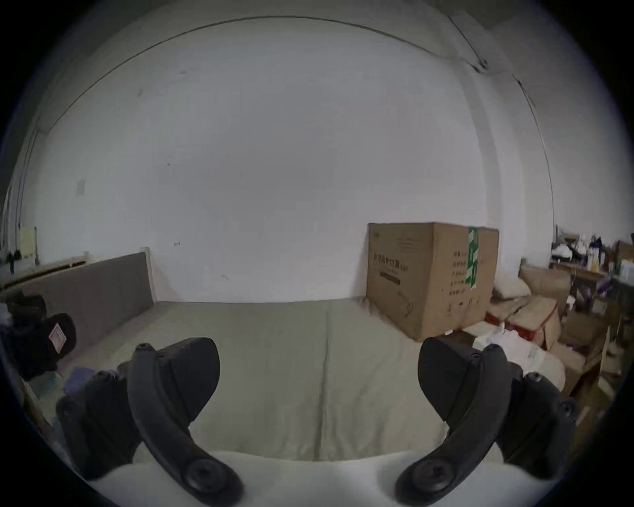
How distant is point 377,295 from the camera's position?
42.02 inches

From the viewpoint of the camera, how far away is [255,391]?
1.404 feet

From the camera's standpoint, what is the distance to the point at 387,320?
0.878 metres

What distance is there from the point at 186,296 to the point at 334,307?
3.213ft

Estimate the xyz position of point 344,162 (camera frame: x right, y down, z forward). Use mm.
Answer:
(177, -582, 1101)

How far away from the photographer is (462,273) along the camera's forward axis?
64.1 cm

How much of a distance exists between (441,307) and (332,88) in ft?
4.947

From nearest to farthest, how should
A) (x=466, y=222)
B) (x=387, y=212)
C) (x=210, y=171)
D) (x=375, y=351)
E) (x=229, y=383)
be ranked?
(x=229, y=383) < (x=375, y=351) < (x=210, y=171) < (x=387, y=212) < (x=466, y=222)

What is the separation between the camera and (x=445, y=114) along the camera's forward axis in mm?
1134

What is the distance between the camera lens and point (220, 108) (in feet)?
2.980

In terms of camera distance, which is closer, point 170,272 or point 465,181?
point 170,272

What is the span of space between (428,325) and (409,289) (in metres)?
0.181

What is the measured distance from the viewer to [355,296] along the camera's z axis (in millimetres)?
1236

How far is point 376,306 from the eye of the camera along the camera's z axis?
1052 millimetres

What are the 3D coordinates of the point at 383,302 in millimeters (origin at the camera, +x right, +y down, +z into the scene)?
(373, 272, 988)

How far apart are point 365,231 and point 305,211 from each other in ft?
1.343

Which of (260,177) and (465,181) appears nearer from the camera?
(260,177)

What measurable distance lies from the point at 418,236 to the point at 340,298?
0.688 metres

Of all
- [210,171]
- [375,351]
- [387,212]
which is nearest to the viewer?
[375,351]

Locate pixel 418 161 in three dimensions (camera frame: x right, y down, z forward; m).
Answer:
(0.762, -0.691, 1.166)

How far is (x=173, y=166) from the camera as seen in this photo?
915 mm

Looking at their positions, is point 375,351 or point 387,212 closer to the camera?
point 375,351

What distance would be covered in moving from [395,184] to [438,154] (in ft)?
1.813
